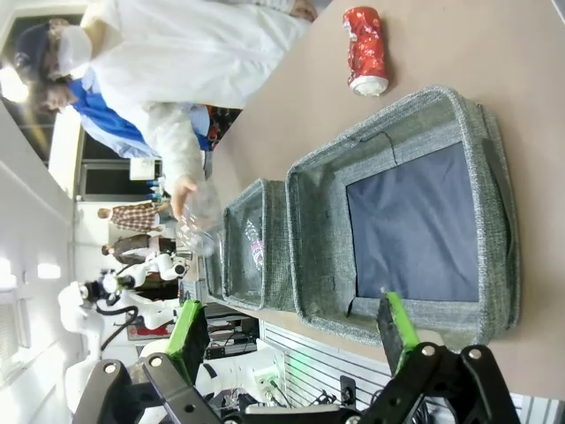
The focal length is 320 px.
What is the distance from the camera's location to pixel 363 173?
411 mm

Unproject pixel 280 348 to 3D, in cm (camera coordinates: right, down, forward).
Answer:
(-1.0, 43.7, 101.4)

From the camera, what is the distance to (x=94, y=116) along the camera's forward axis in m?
1.10

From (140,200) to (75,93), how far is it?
4.66m

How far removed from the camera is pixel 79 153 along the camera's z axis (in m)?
4.75

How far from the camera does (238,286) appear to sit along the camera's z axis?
2.470ft

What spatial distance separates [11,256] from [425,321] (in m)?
3.51

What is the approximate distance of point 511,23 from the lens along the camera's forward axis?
0.21 metres

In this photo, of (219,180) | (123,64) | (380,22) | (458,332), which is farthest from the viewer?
(219,180)

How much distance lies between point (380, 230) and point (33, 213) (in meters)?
4.13

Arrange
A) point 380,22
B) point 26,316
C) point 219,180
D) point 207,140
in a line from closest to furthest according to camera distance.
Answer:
point 380,22
point 219,180
point 207,140
point 26,316

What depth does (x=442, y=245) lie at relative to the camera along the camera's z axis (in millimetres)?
307

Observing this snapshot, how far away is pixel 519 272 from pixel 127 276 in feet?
3.74

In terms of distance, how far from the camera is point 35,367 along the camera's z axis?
2351 millimetres

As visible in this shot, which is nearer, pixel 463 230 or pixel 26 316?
pixel 463 230

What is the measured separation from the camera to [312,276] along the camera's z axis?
45.7 centimetres

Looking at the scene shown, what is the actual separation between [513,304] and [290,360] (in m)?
0.83

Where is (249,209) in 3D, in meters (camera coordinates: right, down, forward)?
(-0.080, -0.021, 0.751)

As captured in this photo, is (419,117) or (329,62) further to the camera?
(329,62)

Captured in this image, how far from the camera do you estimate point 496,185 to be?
0.22 metres

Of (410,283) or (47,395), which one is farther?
(47,395)

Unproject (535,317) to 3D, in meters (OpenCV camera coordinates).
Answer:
(0.226, 0.089, 0.212)

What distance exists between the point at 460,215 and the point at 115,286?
1.05 metres
